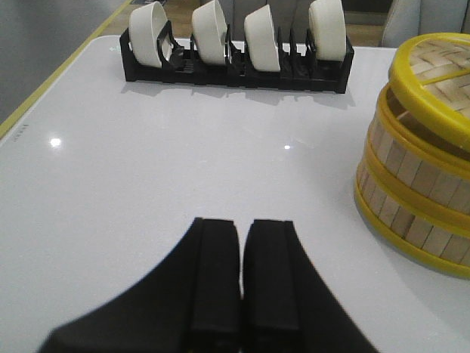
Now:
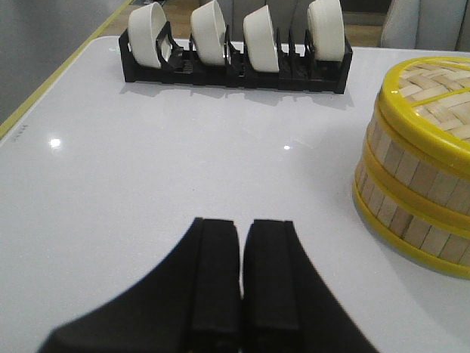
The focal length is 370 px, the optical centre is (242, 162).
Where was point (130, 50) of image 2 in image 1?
[131, 49]
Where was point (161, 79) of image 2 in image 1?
[162, 79]
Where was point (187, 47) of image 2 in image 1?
[187, 47]
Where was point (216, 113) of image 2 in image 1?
[217, 112]
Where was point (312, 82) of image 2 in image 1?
[313, 81]
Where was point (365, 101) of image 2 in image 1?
[366, 101]
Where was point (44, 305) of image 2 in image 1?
[44, 305]
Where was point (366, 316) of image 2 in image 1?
[367, 316]
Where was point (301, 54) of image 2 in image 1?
[303, 54]
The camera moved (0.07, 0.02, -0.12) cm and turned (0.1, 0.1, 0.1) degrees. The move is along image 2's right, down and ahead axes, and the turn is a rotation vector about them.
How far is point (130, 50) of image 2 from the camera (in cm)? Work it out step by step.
Match in image 1: (131, 49)
Lens distortion: small
Corrected for the turn = (131, 49) rotated by (-0.1, -0.1, -0.1) degrees = (130, 50)
Parallax in x = 130 - 130 = 0 px, too small to triangulate
Estimated depth ≈ 66.0 cm
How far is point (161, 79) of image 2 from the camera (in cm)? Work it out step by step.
Match in image 1: (162, 79)
Lens distortion: small
Corrected for the turn = (162, 79) rotated by (-0.1, -0.1, -0.1) degrees = (161, 80)
Parallax in y = 80 - 79 = 1 px, too small to triangulate
Estimated depth ≈ 67.2 cm
